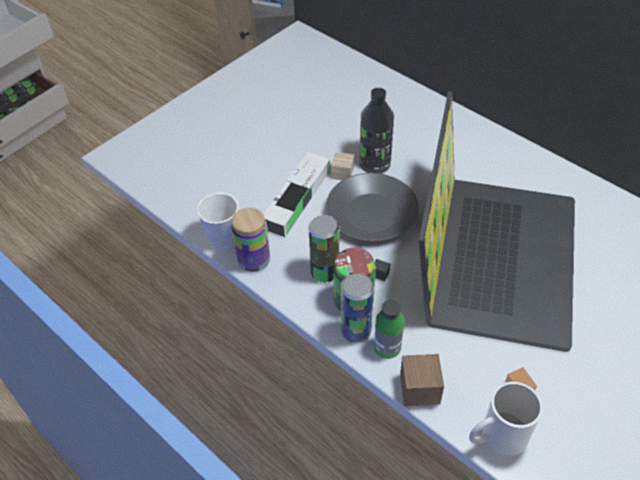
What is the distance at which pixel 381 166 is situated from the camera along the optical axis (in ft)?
4.94

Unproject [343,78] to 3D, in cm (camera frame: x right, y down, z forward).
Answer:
(5.5, -37.8, 172.6)

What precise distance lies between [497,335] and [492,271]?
136 mm

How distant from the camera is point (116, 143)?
1599 millimetres

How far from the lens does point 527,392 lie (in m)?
1.10

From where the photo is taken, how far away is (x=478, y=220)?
1.42 meters

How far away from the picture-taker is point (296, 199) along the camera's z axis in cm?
143.1

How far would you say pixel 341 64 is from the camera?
1.76 metres

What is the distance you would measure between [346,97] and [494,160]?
37.1cm

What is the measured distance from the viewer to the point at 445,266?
1.35m

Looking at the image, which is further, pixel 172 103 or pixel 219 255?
pixel 172 103

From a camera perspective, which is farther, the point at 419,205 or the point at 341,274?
the point at 419,205

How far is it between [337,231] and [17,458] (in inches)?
46.97

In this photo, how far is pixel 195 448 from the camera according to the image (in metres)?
0.65

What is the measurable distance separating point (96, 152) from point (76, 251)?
0.85m

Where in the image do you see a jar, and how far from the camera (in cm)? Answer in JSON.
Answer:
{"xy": [251, 239], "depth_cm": 128.8}

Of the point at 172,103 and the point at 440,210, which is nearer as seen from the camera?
the point at 440,210

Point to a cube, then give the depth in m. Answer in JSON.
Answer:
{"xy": [342, 166], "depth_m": 1.482}

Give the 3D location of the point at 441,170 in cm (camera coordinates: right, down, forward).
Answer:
(20.7, -11.8, 125.7)
